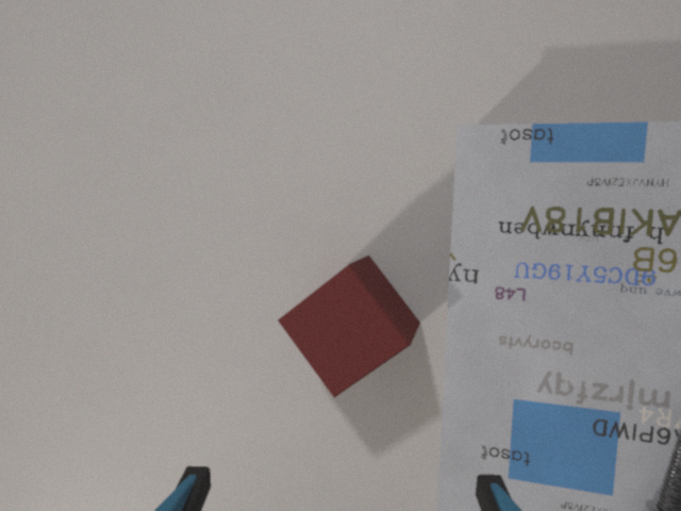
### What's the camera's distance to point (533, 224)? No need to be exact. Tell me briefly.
I'd say 190 millimeters.

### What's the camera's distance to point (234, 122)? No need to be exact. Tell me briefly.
I'd say 248 millimeters.

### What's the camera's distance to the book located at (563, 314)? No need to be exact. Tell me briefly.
I'd say 191 millimeters.

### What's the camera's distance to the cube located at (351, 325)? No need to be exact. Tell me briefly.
I'd say 199 millimeters.

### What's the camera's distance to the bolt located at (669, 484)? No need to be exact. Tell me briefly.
I'd say 177 millimeters.

